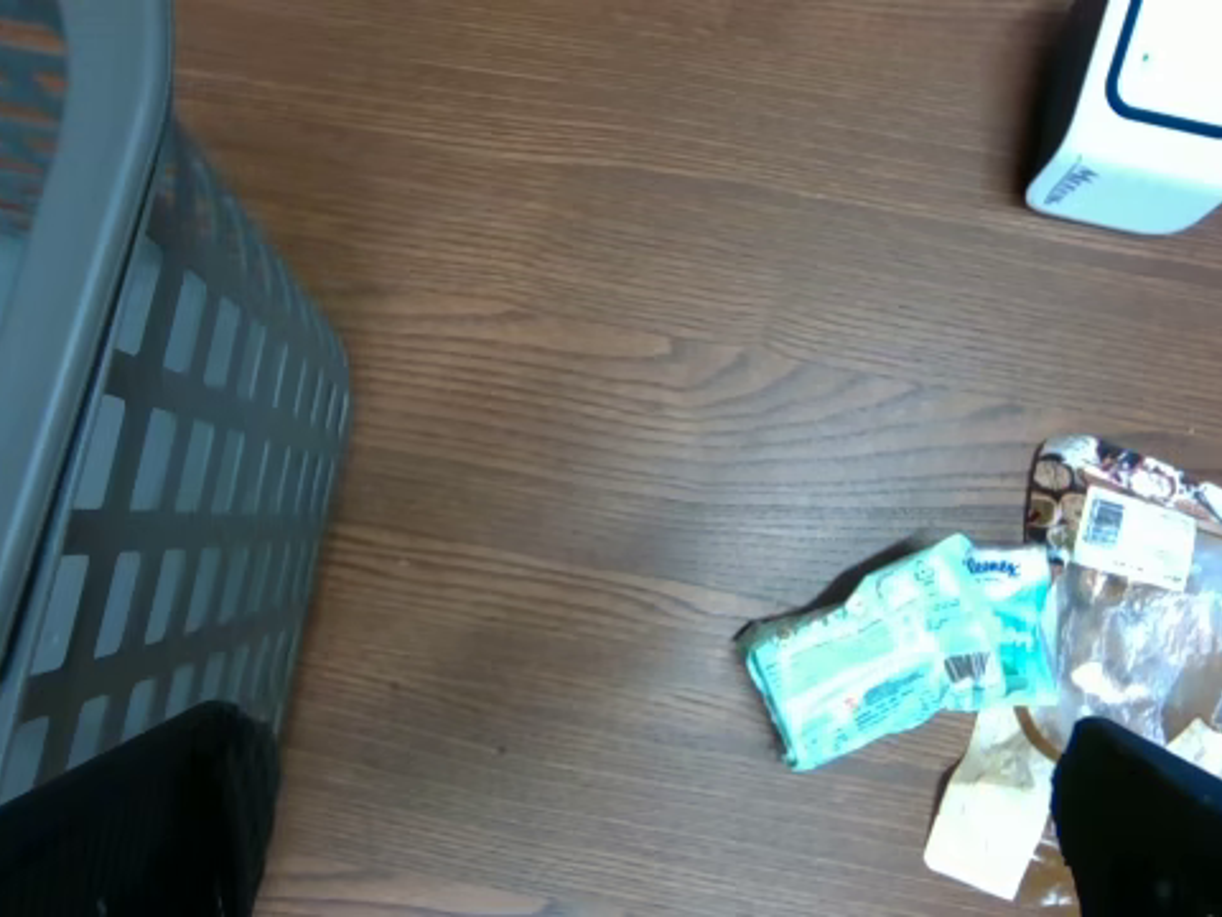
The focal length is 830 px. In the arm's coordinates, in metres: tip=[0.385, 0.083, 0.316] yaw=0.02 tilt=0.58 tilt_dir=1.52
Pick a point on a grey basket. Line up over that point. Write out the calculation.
Grey basket: at (98, 368)
Where the gripper would land: (624, 604)
Gap right in the image ≈ -0.103 m
Gap up in the image ≈ 0.057 m
Image right, in the arm's axes = (cos(yaw), sin(yaw)) = (cos(0.02), sin(0.02)) = (1.000, 0.020)
Image up, in the arm's axes = (-sin(yaw), cos(yaw)) = (-0.020, 1.000)
Move = gap right · image right + gap up · image up = -0.103 · (1.000, 0.020) + 0.057 · (-0.020, 1.000) = (-0.104, 0.055) m
Goal = tip + move = (0.385, 0.083) + (-0.104, 0.055) = (0.281, 0.138) m
Distance to move = √((-0.104)² + 0.055²) = 0.118 m
Lined up already (within 0.02 m)? 0.118 ≥ 0.02, so no
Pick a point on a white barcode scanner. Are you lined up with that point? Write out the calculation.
White barcode scanner: at (1172, 64)
Where the gripper would land: (624, 604)
Gap right in the image ≈ 0.246 m
Gap up in the image ≈ 0.250 m
Image right, in the arm's axes = (cos(yaw), sin(yaw)) = (cos(0.02), sin(0.02)) = (1.000, 0.020)
Image up, in the arm's axes = (-sin(yaw), cos(yaw)) = (-0.020, 1.000)
Move = gap right · image right + gap up · image up = 0.246 · (1.000, 0.020) + 0.250 · (-0.020, 1.000) = (0.241, 0.255) m
Goal = tip + move = (0.385, 0.083) + (0.241, 0.255) = (0.626, 0.338) m
Distance to move = √(0.241² + 0.255²) = 0.351 m
Lined up (within 0.02 m)? 0.351 ≥ 0.02, so no
